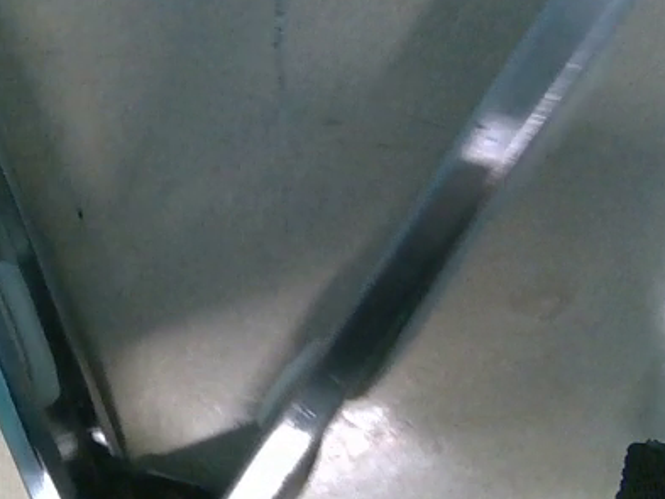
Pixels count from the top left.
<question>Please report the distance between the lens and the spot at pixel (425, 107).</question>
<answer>0.098 m</answer>
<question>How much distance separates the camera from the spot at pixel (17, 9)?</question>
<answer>0.102 m</answer>
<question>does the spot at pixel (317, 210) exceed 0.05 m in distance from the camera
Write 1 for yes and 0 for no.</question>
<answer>1</answer>
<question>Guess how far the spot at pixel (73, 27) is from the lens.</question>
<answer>0.102 m</answer>
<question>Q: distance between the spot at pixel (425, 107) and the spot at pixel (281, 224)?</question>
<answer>0.028 m</answer>
